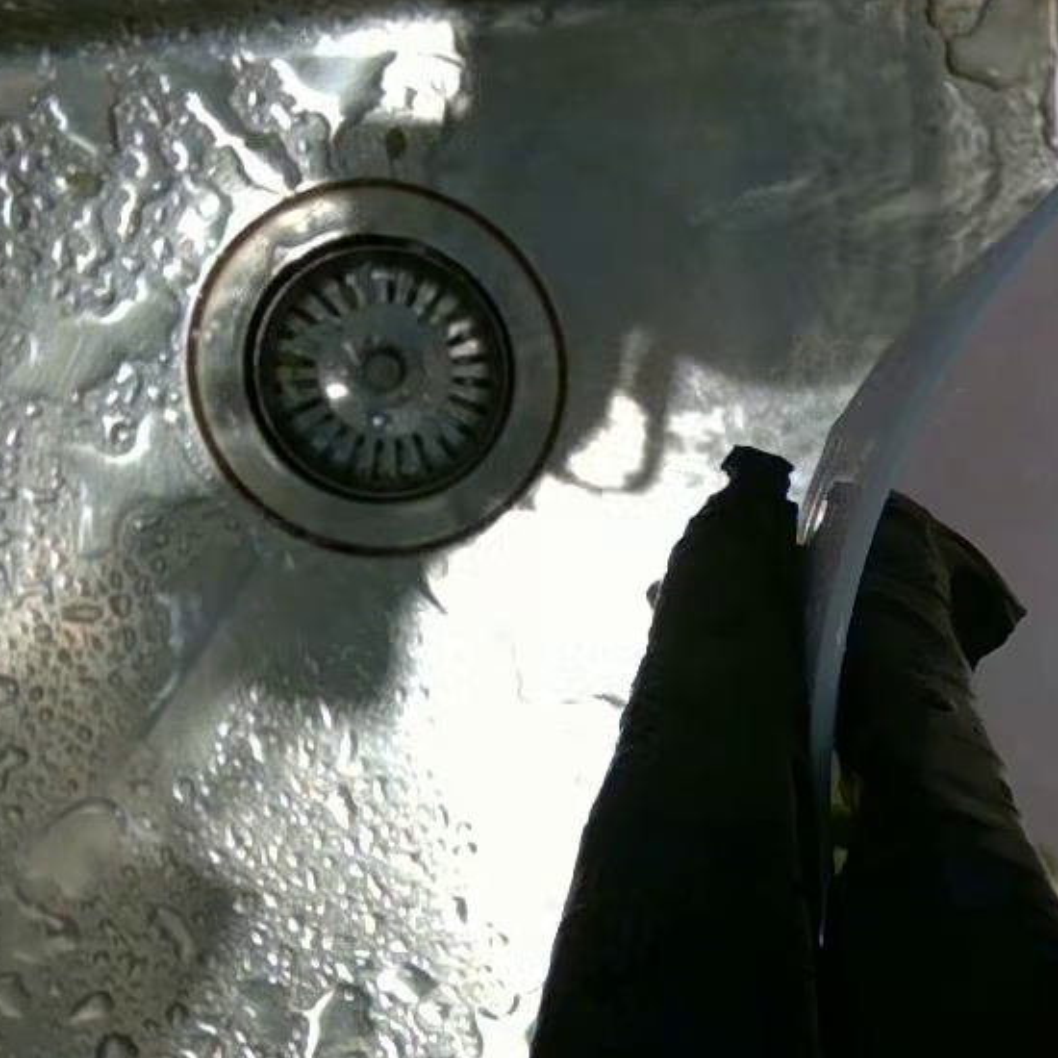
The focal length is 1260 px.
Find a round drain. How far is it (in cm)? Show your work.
Location: (377, 339)
Opposite edges: (189, 367), (562, 367)
Span in pixels = 562 - 189 = 373 px
Real span ≈ 11.2 cm
Distance = focal length × real span / span in pixels = 1260 × 11.2 / 373 = 37.8 cm
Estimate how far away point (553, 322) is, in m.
0.386
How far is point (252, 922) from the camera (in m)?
0.424
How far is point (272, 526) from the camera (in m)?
0.390
